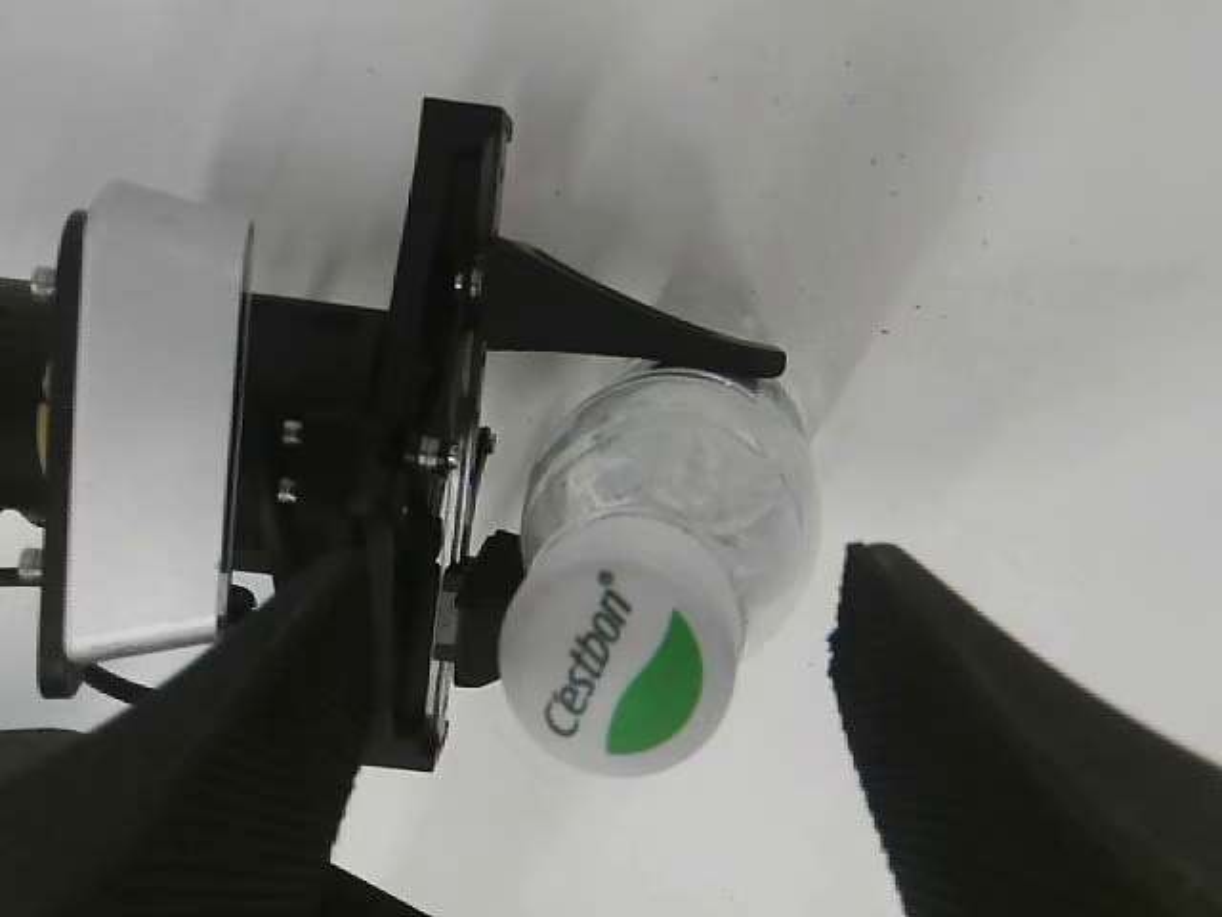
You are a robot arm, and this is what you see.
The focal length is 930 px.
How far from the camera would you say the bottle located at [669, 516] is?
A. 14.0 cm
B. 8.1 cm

A

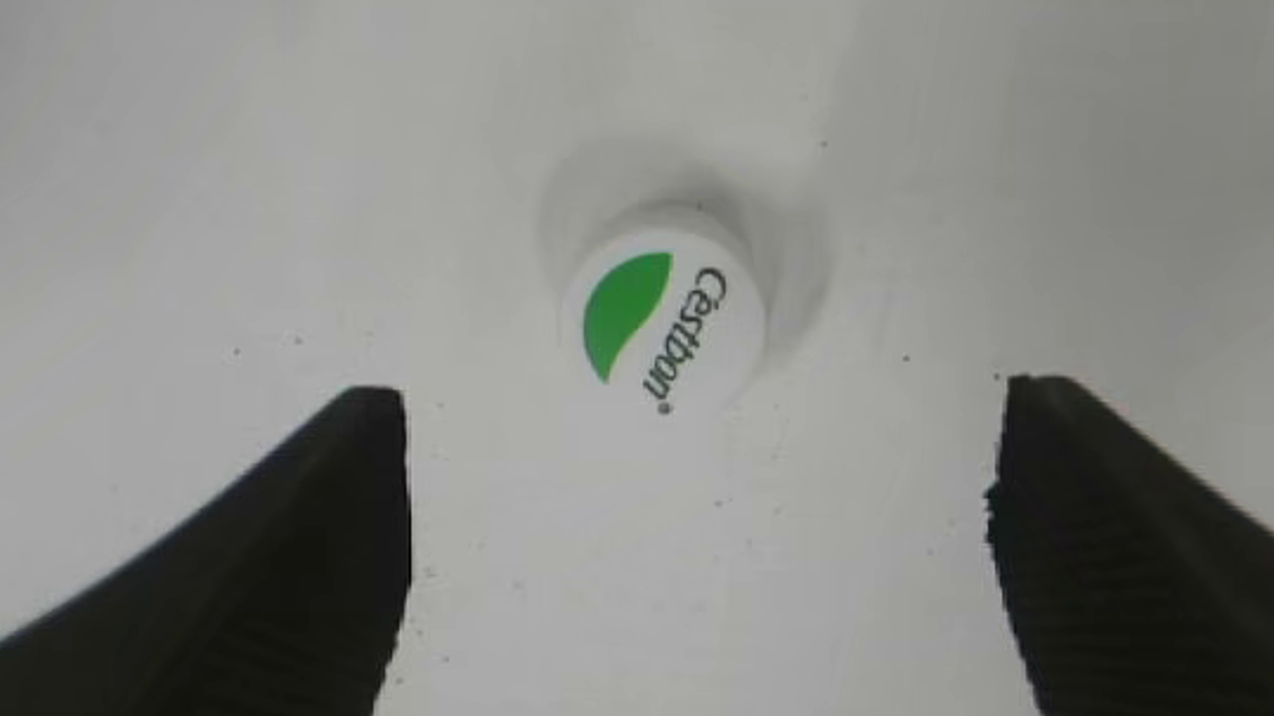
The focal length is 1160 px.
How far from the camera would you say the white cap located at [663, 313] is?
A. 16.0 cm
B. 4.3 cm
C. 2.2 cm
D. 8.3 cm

A

